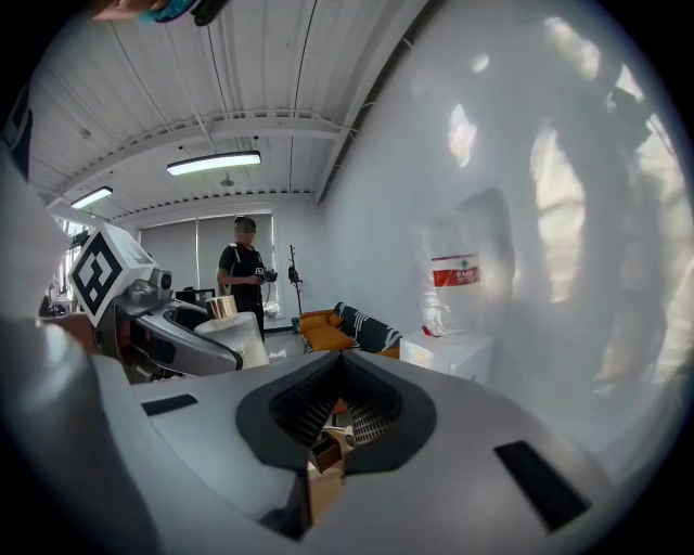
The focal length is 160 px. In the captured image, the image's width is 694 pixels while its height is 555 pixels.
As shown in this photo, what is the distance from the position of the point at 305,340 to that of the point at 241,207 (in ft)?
9.828

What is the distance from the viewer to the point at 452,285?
19.41 inches

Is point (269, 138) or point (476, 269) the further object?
point (269, 138)

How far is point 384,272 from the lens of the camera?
1369 millimetres

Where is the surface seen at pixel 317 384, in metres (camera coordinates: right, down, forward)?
(-0.014, 0.059, 0.077)

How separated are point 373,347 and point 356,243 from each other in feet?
3.700

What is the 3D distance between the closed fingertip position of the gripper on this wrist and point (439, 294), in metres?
0.534

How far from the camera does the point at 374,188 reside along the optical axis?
4.492ft

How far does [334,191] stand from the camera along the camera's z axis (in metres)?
2.429

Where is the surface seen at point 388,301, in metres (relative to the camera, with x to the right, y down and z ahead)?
(0.373, 0.234, 1.336)

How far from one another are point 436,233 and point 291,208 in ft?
10.742

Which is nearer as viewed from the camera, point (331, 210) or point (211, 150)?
point (211, 150)

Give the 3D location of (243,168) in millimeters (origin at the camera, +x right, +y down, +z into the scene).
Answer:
(-1606, -1684, 2100)

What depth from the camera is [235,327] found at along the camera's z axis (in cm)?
13.1

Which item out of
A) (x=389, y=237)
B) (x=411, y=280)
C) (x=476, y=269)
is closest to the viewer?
(x=476, y=269)

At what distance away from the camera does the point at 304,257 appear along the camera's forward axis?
10.464 ft

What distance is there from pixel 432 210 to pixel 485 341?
0.702 m

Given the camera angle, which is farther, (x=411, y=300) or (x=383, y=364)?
(x=411, y=300)

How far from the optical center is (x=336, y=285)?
275.8cm

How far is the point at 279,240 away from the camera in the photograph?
313.1 cm

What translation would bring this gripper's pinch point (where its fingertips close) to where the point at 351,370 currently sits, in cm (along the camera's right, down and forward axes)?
(1.2, 0.6, -1.4)

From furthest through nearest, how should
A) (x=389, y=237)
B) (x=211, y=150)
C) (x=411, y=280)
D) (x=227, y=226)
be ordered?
(x=227, y=226), (x=211, y=150), (x=389, y=237), (x=411, y=280)

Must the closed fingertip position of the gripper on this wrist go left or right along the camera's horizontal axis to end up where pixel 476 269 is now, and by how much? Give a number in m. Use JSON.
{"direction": "right", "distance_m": 0.471}

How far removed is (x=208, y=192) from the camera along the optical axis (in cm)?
248.4

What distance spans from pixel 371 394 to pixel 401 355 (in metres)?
0.708

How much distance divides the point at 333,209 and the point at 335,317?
5.596 ft

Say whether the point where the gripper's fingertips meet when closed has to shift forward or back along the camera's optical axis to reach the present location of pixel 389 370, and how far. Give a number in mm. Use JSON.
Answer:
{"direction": "back", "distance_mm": 27}
